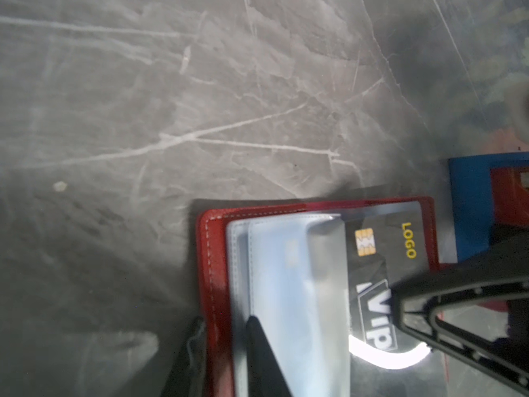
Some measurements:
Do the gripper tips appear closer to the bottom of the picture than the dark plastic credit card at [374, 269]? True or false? True
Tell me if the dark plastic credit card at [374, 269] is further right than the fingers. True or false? True
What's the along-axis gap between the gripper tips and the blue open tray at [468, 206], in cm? About 11.6 cm
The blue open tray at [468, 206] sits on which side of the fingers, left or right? Right
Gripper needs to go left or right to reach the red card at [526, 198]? Right
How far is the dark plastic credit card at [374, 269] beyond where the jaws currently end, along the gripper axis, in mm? About 30 mm
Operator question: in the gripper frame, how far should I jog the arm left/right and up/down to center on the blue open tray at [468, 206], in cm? Right 18.4 cm, down 2.7 cm
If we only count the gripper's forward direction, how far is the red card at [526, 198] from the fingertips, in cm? About 10.6 cm
